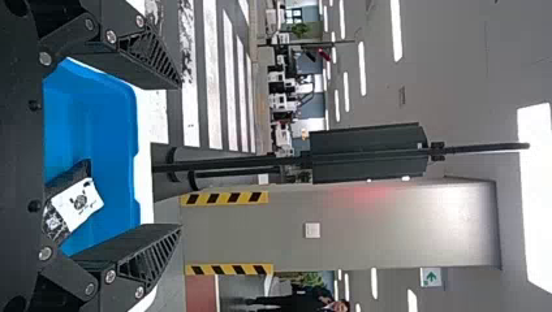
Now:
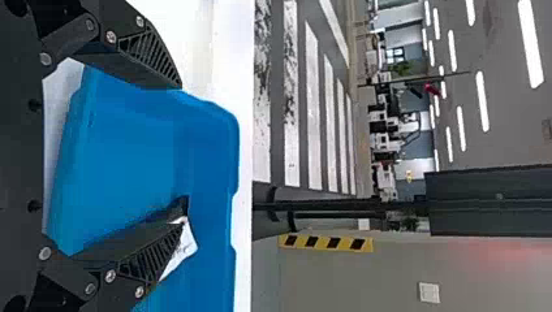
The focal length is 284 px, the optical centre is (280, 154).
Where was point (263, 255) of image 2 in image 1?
[165, 215]
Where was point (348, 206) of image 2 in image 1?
[246, 163]
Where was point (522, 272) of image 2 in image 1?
[375, 205]
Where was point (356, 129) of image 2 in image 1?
[255, 89]
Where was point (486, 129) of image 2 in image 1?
[363, 93]
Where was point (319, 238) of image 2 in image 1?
[220, 194]
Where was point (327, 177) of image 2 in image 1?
[227, 136]
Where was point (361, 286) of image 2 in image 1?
[258, 232]
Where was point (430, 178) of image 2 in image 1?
[313, 136]
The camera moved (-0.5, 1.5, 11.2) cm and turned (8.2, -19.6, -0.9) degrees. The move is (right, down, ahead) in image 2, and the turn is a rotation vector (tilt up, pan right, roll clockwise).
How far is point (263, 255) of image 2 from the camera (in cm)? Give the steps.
In image 1: (165, 215)
Lens distortion: small
Corrected for the turn = (165, 215) rotated by (-8.2, 19.6, 0.9) degrees = (264, 252)
Disparity in y = 252 - 255 = -3 px, too small to triangulate
Estimated depth ≈ 220.2 cm
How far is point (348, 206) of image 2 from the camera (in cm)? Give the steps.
In image 1: (246, 163)
Lens distortion: small
Corrected for the turn = (246, 163) rotated by (-8.2, 19.6, 0.9) degrees = (344, 205)
Disparity in x = 344 - 348 = -4 px, too small to triangulate
Estimated depth ≈ 156.2 cm
